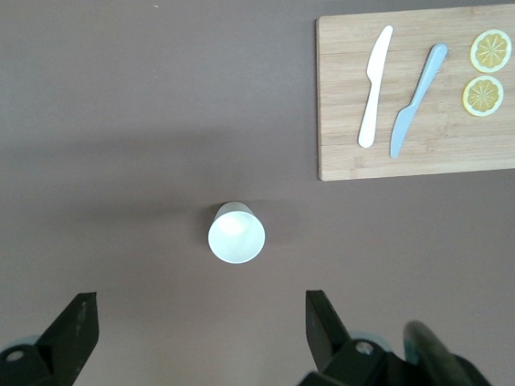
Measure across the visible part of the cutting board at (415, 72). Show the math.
Physical size ≈ 23.6 cm
Edges: (412, 11), (422, 173)
Size in pixels = √((422 - 412)² + (173 - 11)²) = 162 px
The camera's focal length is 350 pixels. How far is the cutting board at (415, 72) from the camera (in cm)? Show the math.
Depth = focal length × physical size / size in pixels = 350 × 23.6 / 162 = 51.0 cm
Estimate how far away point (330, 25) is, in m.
0.495
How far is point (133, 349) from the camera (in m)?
0.603
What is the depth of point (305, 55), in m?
0.514
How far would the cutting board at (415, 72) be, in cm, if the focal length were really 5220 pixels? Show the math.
Depth = focal length × physical size / size in pixels = 5220 × 23.6 / 162 = 760.4 cm
